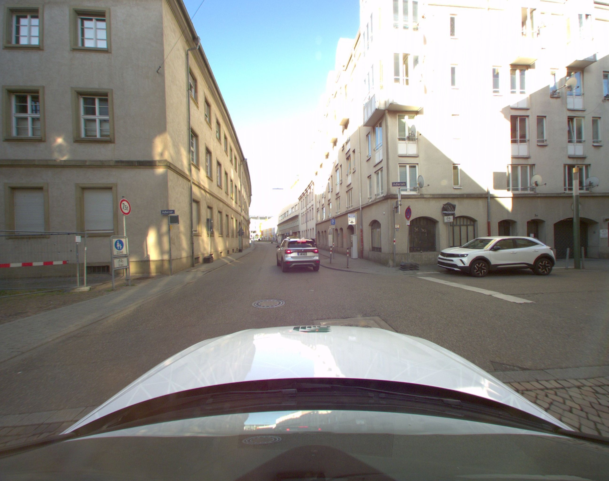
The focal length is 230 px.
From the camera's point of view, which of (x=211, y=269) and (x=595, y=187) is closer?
(x=211, y=269)

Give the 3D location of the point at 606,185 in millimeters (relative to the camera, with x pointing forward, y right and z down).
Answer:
(12871, 16794, -2997)

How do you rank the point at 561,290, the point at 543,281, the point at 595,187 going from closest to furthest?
the point at 561,290 < the point at 543,281 < the point at 595,187

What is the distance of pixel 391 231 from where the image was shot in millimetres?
11740

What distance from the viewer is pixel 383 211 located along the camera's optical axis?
12.4 m

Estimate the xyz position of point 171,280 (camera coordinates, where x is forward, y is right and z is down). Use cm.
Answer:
(931, -561, 168)

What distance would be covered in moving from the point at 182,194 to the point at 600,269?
19.4 meters

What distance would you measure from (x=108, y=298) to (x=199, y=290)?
239cm

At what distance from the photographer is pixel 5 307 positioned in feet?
18.8

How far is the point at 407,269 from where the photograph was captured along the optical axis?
1049 centimetres

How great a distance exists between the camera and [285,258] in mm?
10065

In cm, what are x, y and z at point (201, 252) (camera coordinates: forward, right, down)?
(1473, -698, 87)

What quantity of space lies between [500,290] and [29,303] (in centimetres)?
1252

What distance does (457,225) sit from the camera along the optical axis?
12342 millimetres

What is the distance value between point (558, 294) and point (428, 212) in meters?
6.92

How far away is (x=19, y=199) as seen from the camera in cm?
1021

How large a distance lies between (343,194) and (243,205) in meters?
21.0

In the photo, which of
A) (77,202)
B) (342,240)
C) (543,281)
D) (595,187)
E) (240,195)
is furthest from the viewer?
(240,195)

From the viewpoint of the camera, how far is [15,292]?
7839 millimetres

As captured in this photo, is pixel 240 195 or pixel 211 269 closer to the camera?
pixel 211 269

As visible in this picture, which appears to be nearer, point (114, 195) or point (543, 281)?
point (543, 281)

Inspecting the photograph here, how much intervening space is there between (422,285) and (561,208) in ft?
41.0

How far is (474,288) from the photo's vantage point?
637 centimetres
